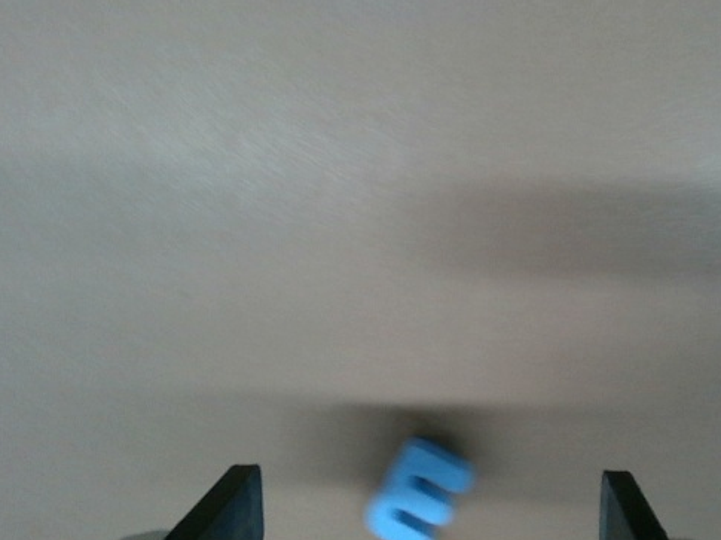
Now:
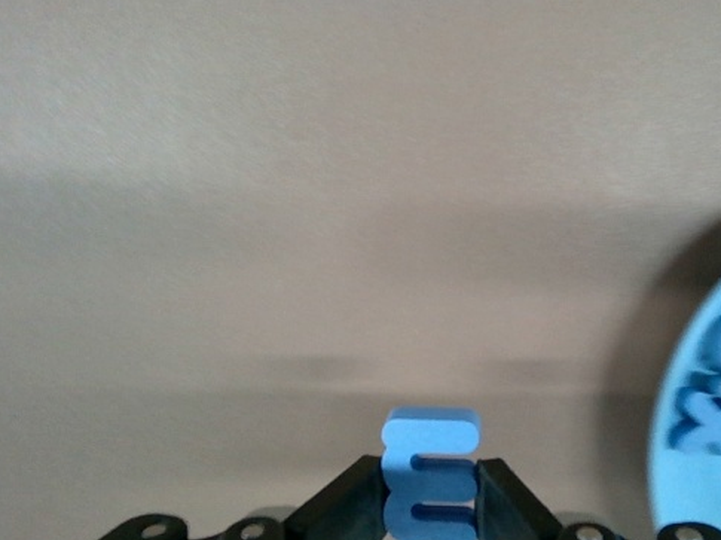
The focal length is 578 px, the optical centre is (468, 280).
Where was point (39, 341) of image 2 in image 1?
[585, 503]
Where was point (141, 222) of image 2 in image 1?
[697, 391]
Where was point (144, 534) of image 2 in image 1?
on the gripper
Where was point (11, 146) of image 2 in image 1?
[586, 320]
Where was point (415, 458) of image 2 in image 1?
moved
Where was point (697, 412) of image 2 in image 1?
out of view
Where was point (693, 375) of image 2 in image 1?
out of view
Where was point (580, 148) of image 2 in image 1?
out of view
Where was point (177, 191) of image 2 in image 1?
out of view
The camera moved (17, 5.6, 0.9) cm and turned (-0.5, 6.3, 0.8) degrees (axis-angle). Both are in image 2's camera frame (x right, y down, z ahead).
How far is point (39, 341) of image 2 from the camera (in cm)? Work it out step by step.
In image 1: (585, 503)
Lens distortion: small
Without the rotation = (585, 503) rotated by (0.5, -6.3, -0.8) degrees = (523, 492)
Shift in x = 523 - 39 = 484 px
Pixels from centre = 523 - 468 = 55 px
Depth = (focal length * move right - pixels from centre * move ahead) / shift = (578 * 17 - 55 * 0.9) / 484 = (9826 - 49.5) / 484 = 9776.5 / 484 = 20.2 cm
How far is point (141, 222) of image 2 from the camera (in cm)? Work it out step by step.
In image 1: (697, 391)
Lens distortion: small
Without the rotation = (697, 391) rotated by (0.5, -6.3, -0.8) degrees = (627, 379)
Shift in x = 627 - 141 = 486 px
Pixels from centre = 627 - 468 = 159 px
Depth = (focal length * move right - pixels from centre * move ahead) / shift = (578 * 17 - 159 * 0.9) / 486 = (9826 - 143.1) / 486 = 9682.9 / 486 = 19.9 cm
